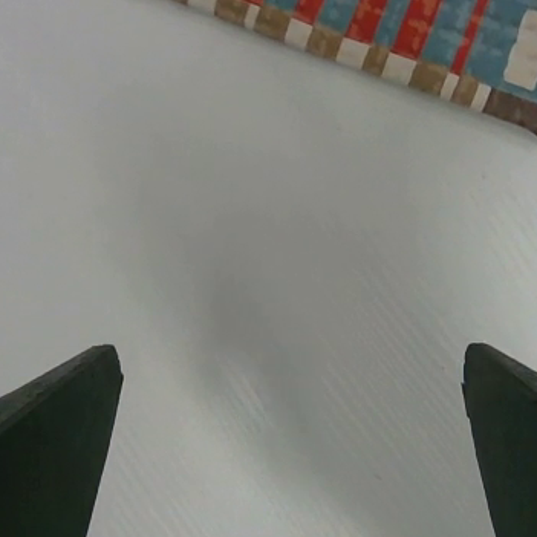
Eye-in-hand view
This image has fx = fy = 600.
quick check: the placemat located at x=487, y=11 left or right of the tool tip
right
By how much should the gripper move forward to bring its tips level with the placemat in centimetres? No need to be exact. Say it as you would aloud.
seventeen centimetres
